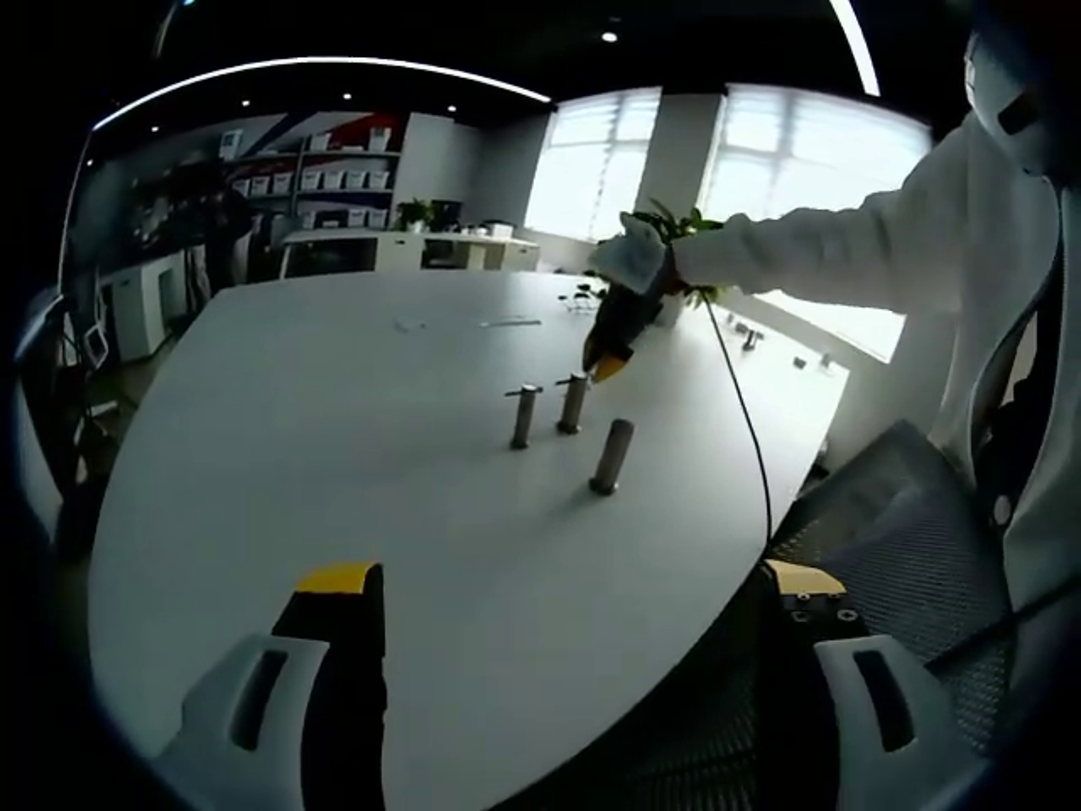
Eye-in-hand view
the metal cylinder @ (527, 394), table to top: 2.4 inches
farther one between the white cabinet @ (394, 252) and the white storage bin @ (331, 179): The white storage bin
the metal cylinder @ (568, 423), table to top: 2.4 inches
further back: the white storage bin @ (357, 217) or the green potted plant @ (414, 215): The white storage bin
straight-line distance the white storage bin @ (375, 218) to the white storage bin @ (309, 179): 48.5 inches
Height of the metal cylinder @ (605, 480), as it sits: 2.6 inches
